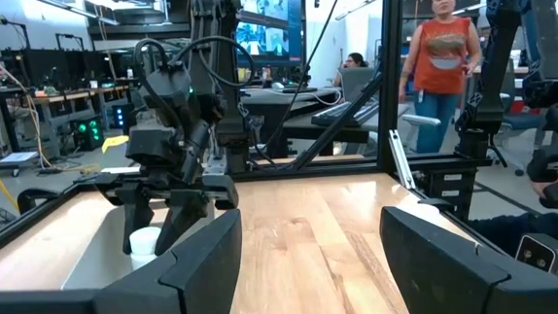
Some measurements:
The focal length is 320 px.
Q1. depth check: the point at [59, 198] vs the point at [201, 281], which is farther
A1. the point at [59, 198]

Q2. Give me the range from the camera to the point at [101, 121]. (in mm)
A2. ~4344 mm

Q3. Say how much deeper the point at [353, 214] sits than the point at [286, 246]. (in mm)
A3. ~89 mm

Q4. Does the point at [85, 87] sit beyond the 2000 mm mark from the camera? Yes or no?
A4. yes

Q5. Distance of the point at [51, 35] from the lens in mm?
A5. ~4261 mm

Q6. The point at [101, 121] from the point at [201, 281], distance in mm?
A6. ~4949 mm

Q7. How far is the point at [51, 35] from the point at [59, 198] in mm?
A7. ~4815 mm

